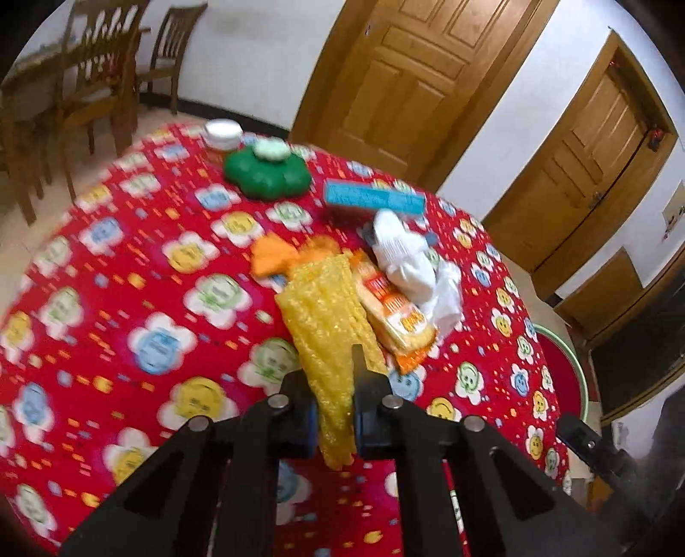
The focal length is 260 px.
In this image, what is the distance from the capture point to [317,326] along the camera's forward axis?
9.9cm

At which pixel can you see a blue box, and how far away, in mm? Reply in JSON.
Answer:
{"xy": [373, 199], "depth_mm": 216}

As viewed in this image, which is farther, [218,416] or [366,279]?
[366,279]

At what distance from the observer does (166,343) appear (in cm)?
12.8

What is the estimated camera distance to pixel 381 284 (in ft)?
0.621

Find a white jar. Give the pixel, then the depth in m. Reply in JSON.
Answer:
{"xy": [221, 134], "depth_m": 0.222}

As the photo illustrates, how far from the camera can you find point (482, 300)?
27.5 centimetres

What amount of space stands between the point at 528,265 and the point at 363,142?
1698mm

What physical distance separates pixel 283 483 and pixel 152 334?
0.370ft

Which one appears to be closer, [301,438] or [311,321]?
[301,438]

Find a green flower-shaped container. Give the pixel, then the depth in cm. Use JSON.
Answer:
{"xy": [268, 172], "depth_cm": 23.1}

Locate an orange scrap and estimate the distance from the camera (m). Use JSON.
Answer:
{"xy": [270, 257], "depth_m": 0.183}

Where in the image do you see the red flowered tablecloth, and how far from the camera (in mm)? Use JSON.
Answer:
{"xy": [129, 274], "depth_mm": 140}

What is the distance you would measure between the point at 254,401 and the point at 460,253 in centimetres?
30.2

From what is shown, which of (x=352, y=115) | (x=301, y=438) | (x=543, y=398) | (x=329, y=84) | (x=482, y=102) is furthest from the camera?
(x=352, y=115)

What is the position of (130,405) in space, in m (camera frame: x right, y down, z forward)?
(-0.113, 0.066, 0.098)

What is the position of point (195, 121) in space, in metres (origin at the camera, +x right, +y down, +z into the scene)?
(-1.008, -1.138, 1.384)

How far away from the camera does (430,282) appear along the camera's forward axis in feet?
0.597

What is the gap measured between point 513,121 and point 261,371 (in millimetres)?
1617

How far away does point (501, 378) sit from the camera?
209 mm

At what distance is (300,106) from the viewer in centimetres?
129.1

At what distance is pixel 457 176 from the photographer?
53.32 inches

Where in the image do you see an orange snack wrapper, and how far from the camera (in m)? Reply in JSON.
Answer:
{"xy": [394, 313], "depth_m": 0.177}
